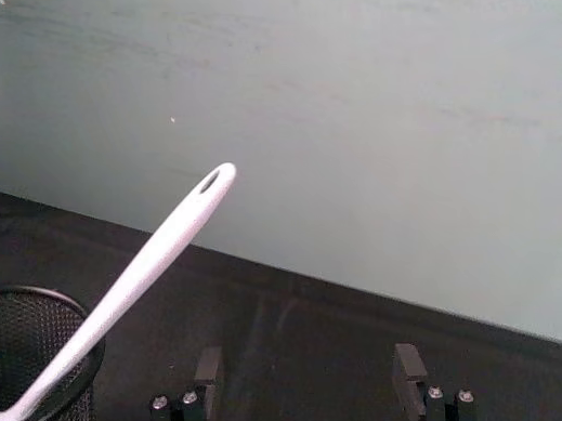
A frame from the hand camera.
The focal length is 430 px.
- Using depth, how far is point (559, 56) from point (68, 22), in inches? Leave out the unit.
= 29.2
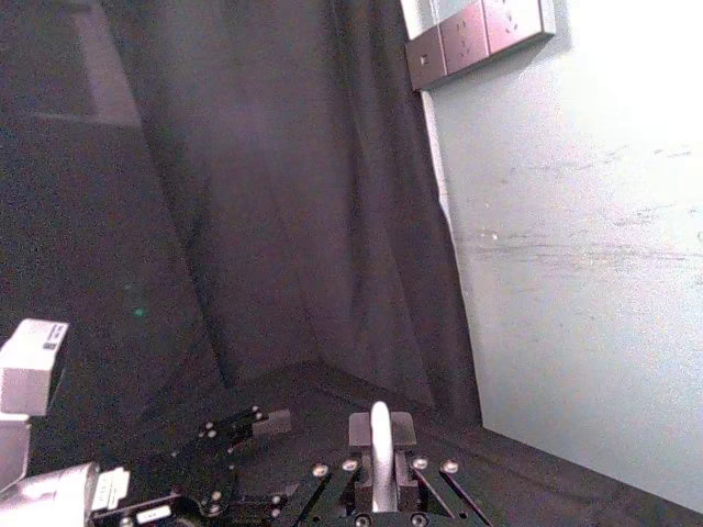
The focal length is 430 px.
- Using depth, how far is point (269, 508) from point (156, 489), in inches? Leave out the unit.
= 3.3
